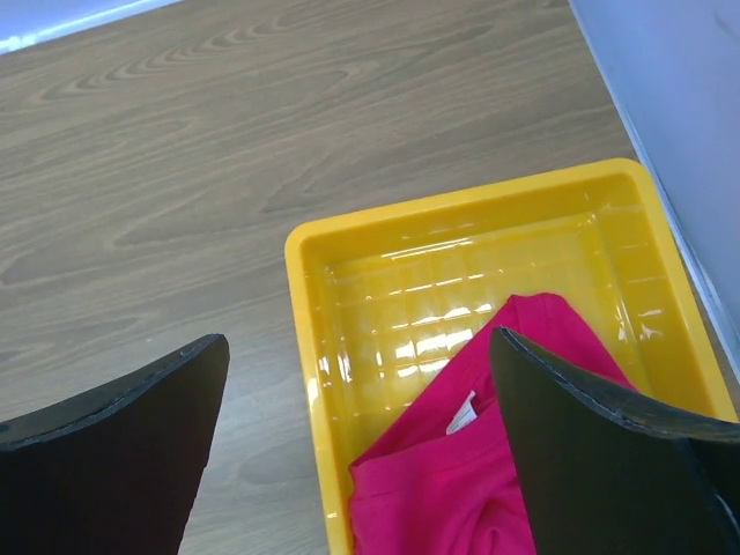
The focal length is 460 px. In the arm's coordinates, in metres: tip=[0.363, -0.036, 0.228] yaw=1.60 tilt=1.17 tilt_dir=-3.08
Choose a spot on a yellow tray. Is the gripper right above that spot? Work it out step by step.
Yellow tray: pixel (397, 283)
Spot straight below the gripper: (394, 385)
Offset right in the picture ≈ 0.005 m
Offset up in the picture ≈ 0.079 m
Picture right, in the arm's axes = (cos(yaw), sin(yaw)) = (cos(1.60), sin(1.60)) = (-0.029, 1.000)
Picture up, in the arm's axes = (-sin(yaw), cos(yaw)) = (-1.000, -0.029)
Move = offset right · picture right + offset up · picture up = 0.005 · (-0.029, 1.000) + 0.079 · (-1.000, -0.029) = (-0.079, 0.003) m
Goal = tip + move = (0.363, -0.036) + (-0.079, 0.003) = (0.284, -0.033) m
Distance to move = √((-0.079)² + 0.003²) = 0.079 m
Lined up (within 0.02 m)? 0.079 ≥ 0.02, so no
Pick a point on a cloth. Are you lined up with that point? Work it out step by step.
Cloth: pixel (435, 491)
Spot straight below the gripper: (394, 385)
Offset right in the picture ≈ 0.026 m
Offset up in the picture ≈ -0.066 m
Picture right, in the arm's axes = (cos(yaw), sin(yaw)) = (cos(1.60), sin(1.60)) = (-0.029, 1.000)
Picture up, in the arm's axes = (-sin(yaw), cos(yaw)) = (-1.000, -0.029)
Move = offset right · picture right + offset up · picture up = 0.026 · (-0.029, 1.000) + (-0.066) · (-1.000, -0.029) = (0.065, 0.028) m
Goal = tip + move = (0.363, -0.036) + (0.065, 0.028) = (0.428, -0.008) m
Distance to move = √(0.065² + 0.028²) = 0.071 m
Lined up (within 0.02 m)? 0.071 ≥ 0.02, so no
